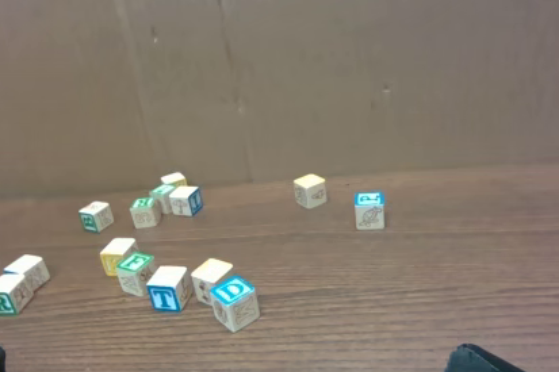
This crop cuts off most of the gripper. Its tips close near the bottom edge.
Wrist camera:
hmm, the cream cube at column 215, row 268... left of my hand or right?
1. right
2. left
2

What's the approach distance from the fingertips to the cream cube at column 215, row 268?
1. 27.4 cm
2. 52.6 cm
1

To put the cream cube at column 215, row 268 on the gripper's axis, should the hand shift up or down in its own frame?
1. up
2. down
2

